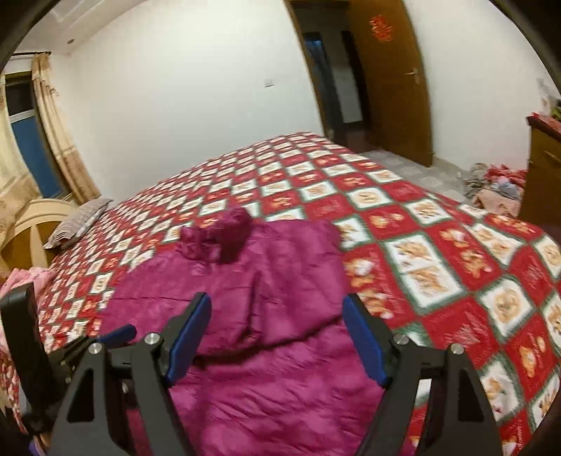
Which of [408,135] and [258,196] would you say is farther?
[408,135]

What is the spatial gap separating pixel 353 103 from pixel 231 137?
2606 mm

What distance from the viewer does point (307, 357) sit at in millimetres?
184

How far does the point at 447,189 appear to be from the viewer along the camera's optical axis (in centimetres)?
126.1

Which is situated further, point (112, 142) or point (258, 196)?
point (112, 142)

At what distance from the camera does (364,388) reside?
0.14 meters

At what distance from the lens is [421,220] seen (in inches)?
12.03

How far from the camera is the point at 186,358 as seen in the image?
2.91 inches

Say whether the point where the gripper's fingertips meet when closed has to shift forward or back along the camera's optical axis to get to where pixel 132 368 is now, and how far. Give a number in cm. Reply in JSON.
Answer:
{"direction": "back", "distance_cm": 7.6}

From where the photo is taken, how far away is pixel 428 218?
304 millimetres

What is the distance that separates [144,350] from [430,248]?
33.5 centimetres

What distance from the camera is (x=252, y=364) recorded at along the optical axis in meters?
0.19

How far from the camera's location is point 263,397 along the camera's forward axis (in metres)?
0.16

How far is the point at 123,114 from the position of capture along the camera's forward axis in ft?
4.50

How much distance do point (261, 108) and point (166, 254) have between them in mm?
1834

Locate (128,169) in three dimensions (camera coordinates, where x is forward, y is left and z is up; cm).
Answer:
(166.6, 146.2, 69.6)

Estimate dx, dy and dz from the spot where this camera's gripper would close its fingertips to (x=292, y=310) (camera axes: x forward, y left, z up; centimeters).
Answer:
(9.6, -1.6, -4.0)

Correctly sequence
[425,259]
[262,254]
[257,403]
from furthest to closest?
[262,254] → [425,259] → [257,403]

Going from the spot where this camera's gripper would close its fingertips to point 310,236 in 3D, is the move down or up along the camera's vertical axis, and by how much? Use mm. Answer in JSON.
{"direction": "up", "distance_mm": 42}

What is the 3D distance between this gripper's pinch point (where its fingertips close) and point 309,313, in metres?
0.10

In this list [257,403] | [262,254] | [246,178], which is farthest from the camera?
[246,178]

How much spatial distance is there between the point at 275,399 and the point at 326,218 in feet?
1.01

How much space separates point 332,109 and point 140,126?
9.191 ft

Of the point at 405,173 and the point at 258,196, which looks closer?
the point at 258,196

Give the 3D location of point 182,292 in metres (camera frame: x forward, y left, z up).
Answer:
(0.303, 0.144, -0.080)

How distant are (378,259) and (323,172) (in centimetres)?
35.0

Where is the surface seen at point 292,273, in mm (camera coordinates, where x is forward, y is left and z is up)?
(264, -20, -40)
